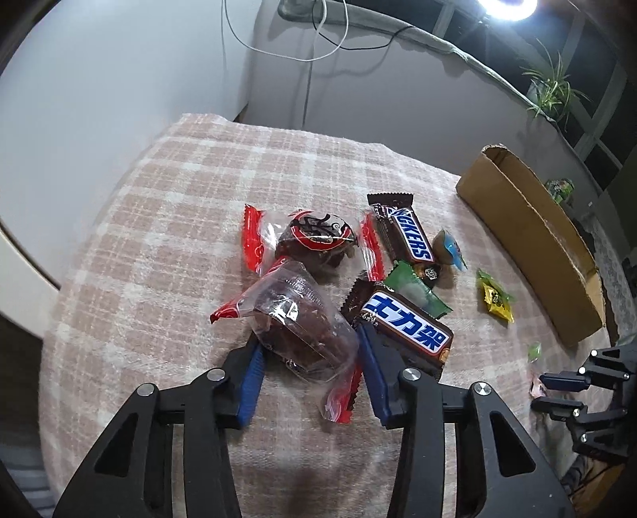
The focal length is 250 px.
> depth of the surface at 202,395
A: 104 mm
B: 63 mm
B
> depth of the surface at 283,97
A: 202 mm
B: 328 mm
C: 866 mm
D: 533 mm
D
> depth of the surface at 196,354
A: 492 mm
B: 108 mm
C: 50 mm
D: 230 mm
B
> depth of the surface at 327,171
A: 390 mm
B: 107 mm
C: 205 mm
C
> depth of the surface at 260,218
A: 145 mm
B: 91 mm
A
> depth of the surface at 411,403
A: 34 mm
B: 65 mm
B
